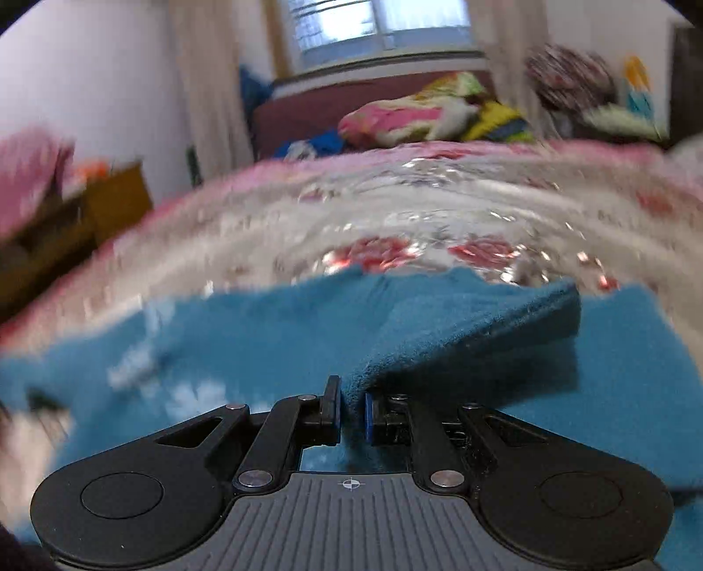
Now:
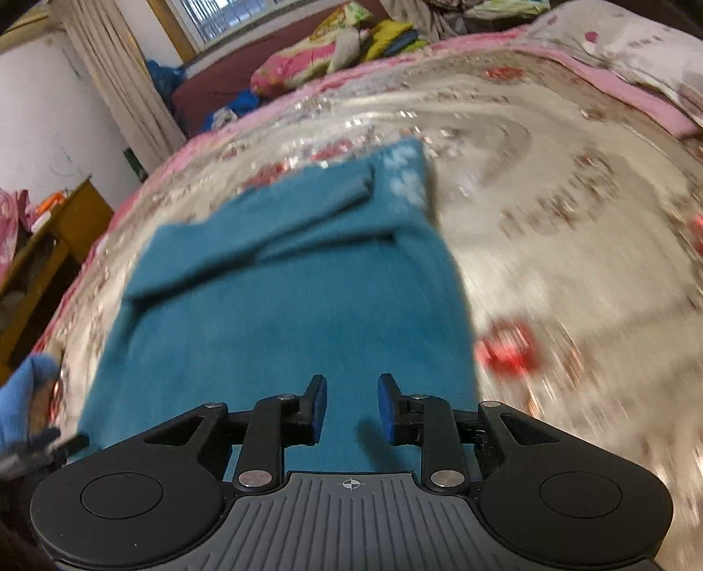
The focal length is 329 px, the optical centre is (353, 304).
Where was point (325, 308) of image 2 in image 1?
out of view
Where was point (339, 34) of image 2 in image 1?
[446, 101]
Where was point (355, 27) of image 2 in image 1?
[465, 98]
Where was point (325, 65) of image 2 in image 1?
[426, 130]
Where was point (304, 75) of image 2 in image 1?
[401, 134]
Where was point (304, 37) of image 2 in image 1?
[408, 94]
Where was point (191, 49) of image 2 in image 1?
[286, 70]
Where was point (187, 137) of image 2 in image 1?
[255, 158]
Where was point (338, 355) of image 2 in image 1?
out of view
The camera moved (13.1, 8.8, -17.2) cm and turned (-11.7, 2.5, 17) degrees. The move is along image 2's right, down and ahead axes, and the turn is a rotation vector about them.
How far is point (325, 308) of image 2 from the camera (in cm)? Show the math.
Same point in image 1: out of view, so can't triangulate
Estimated depth ≈ 25.5 cm
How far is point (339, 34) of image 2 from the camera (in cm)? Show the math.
Same point in image 1: (446, 101)
Lens distortion: too large to triangulate
Estimated depth ≈ 130.7 cm
